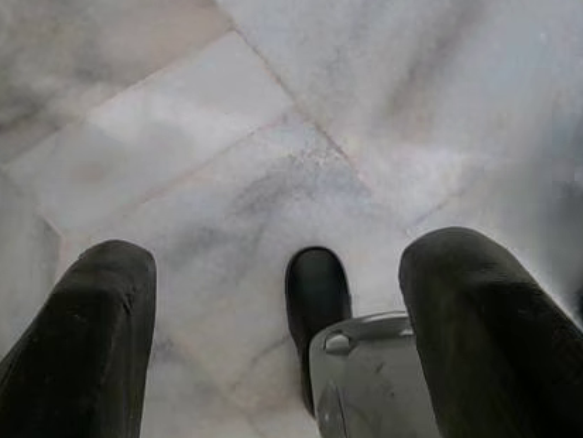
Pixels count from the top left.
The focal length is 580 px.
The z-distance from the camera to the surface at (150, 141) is 65 cm.
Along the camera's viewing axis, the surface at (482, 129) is 66 cm out.
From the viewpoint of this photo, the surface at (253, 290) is 65 cm away.
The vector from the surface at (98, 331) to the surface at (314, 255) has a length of 58 cm.
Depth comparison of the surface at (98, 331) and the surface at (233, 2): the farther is the surface at (233, 2).
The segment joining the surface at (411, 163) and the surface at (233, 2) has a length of 27 cm.
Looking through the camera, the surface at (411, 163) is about 66 cm away.
